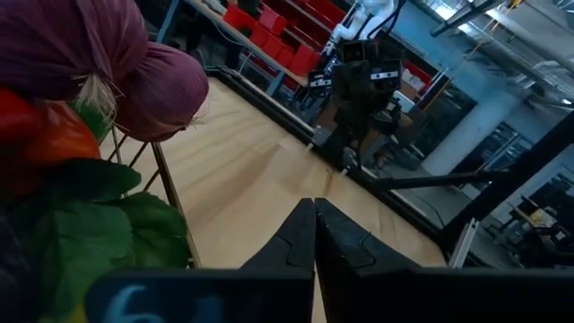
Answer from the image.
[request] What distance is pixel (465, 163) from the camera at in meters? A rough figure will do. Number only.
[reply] 5.0
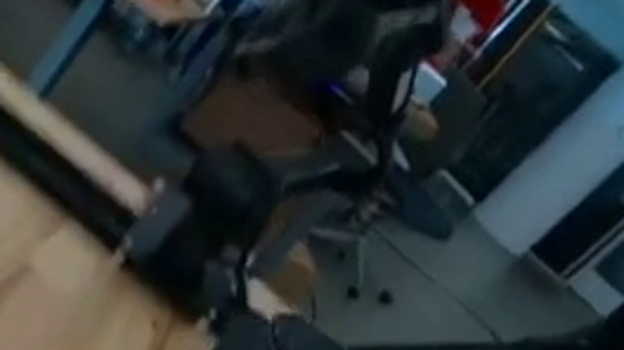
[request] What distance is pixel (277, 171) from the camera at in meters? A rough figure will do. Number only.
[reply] 0.8
